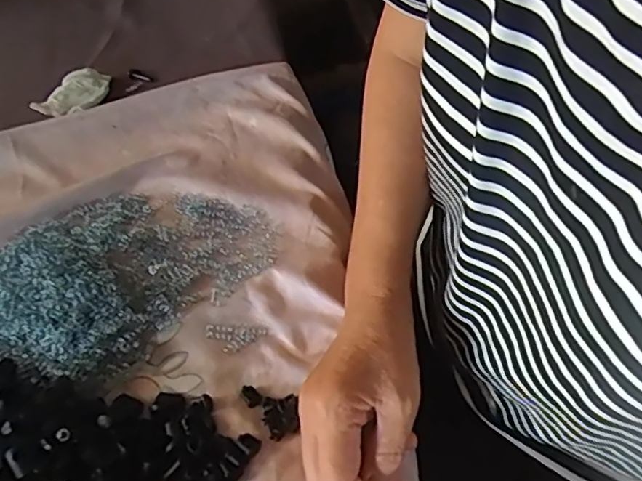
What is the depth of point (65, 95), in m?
0.617
